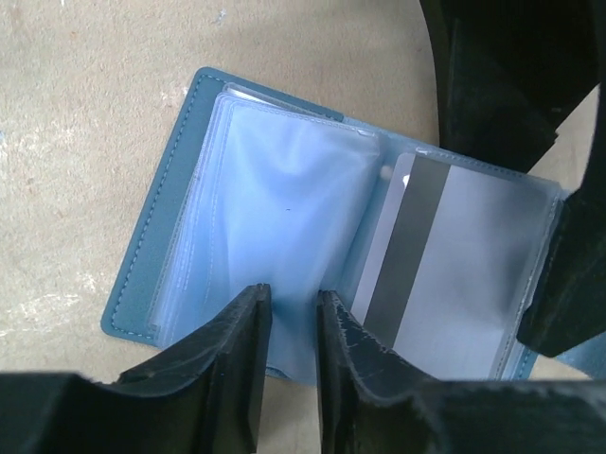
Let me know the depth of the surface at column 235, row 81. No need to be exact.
16 cm.
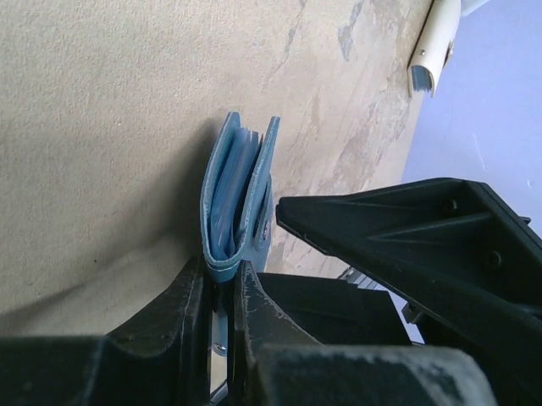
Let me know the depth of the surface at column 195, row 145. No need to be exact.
16 cm.
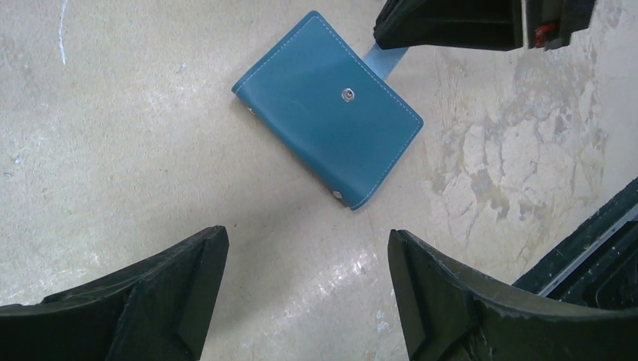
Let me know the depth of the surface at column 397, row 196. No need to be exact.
23 cm.
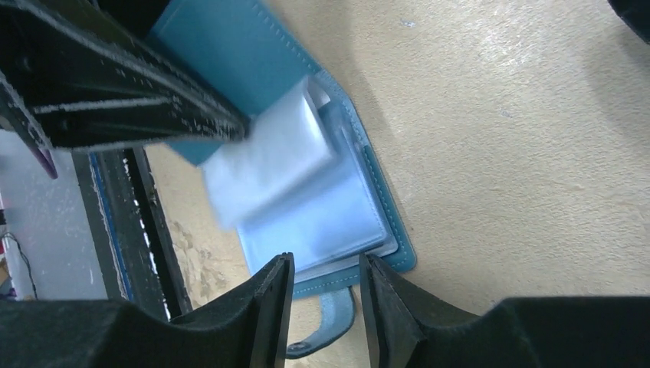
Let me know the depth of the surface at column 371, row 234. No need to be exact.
15 cm.
